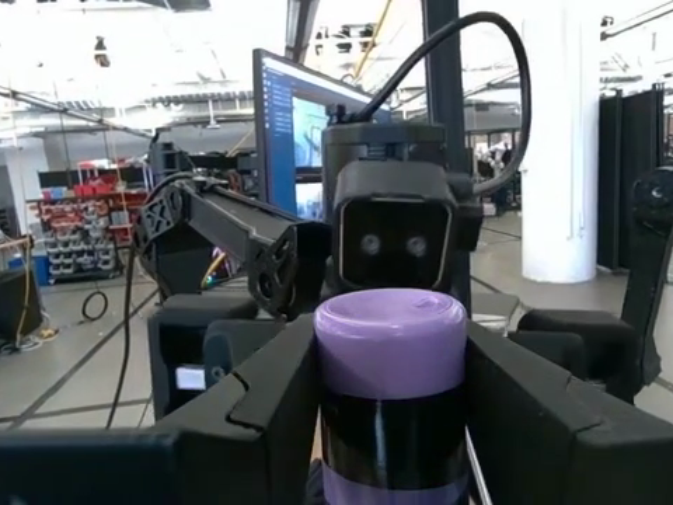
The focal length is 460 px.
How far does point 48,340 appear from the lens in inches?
155.10

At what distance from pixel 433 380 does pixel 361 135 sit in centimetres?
17.1

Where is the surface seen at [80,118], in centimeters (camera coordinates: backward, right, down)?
(-515.3, -288.3, -150.7)

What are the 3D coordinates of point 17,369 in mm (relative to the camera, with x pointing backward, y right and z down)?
(-3393, -2377, 874)

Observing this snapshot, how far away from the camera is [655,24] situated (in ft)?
15.34

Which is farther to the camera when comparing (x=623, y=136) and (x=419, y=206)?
(x=623, y=136)

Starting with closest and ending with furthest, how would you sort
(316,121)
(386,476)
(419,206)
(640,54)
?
1. (386,476)
2. (419,206)
3. (316,121)
4. (640,54)

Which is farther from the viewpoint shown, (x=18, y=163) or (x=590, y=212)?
(x=18, y=163)

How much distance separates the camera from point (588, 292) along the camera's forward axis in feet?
12.46

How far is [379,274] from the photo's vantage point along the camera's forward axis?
194 mm

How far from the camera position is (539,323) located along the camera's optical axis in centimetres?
17.9

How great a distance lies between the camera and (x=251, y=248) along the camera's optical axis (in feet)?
1.10

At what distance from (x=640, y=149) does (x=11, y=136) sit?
629.1 centimetres

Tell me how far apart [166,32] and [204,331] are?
5688 millimetres

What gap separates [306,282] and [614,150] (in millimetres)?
4455

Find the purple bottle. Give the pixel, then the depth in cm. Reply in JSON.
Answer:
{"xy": [393, 379], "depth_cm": 8.7}

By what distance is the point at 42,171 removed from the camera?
16.938 ft

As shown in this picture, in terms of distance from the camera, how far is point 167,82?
204.09 inches
